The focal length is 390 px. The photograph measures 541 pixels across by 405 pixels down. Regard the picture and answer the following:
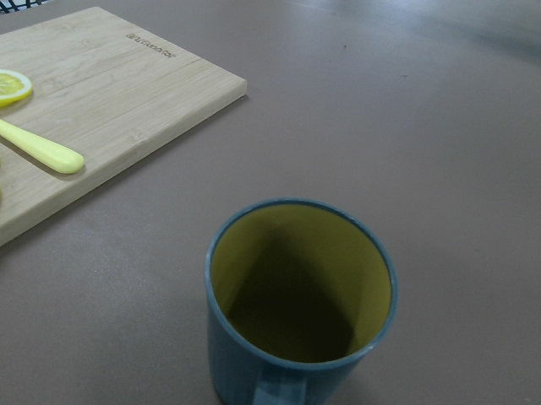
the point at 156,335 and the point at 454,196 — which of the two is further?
the point at 454,196

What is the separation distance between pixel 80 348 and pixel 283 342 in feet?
0.384

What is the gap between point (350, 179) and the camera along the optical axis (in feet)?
1.168

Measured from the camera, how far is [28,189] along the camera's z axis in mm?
276

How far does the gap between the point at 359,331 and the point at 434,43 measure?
0.542 m

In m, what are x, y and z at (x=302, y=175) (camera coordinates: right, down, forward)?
(0.028, -0.026, 0.350)

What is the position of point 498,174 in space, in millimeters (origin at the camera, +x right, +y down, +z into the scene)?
(226, -31, 391)

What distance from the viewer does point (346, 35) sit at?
0.571m

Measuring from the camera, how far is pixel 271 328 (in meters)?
0.243

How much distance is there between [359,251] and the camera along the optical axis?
191 mm

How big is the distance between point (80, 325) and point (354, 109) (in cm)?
34.0

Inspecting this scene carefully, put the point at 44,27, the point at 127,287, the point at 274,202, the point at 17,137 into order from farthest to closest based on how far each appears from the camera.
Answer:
the point at 44,27
the point at 17,137
the point at 127,287
the point at 274,202

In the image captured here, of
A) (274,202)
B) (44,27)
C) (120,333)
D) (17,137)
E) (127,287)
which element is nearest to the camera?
(274,202)

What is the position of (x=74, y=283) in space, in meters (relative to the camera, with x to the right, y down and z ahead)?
(-0.126, 0.050, 0.251)

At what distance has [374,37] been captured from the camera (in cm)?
57.7

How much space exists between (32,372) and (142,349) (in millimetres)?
57

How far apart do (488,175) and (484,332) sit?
17.9 centimetres

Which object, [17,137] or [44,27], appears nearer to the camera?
[17,137]

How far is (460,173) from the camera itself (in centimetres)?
38.3

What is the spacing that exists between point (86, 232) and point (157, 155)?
0.095 meters

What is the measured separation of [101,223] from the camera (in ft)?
0.938

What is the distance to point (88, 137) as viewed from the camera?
0.322 m

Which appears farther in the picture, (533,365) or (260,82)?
(260,82)
